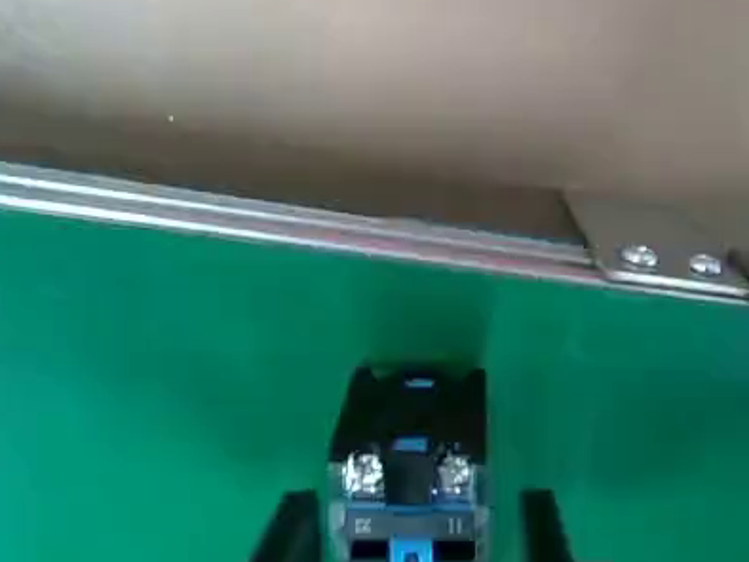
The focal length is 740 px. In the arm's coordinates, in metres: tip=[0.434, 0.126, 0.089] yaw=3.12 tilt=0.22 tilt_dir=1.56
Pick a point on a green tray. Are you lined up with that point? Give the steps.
Green tray: pixel (92, 401)
Where the gripper would land: (424, 520)
Offset right in the picture ≈ -0.076 m
Offset up in the picture ≈ 0.018 m
Picture right, in the arm's axes = (cos(yaw), sin(yaw)) = (cos(3.12), sin(3.12)) = (-1.000, 0.022)
Picture up, in the arm's axes = (-sin(yaw), cos(yaw)) = (-0.022, -1.000)
Move = offset right · picture right + offset up · picture up = -0.076 · (-1.000, 0.022) + 0.018 · (-0.022, -1.000) = (0.076, -0.020) m
New position = tip + move = (0.434, 0.126) + (0.076, -0.020) = (0.510, 0.106) m
Length of the move = √(0.076² + (-0.020)²) = 0.079 m
Lined up (within 0.02 m)? 0.079 ≥ 0.02, so no
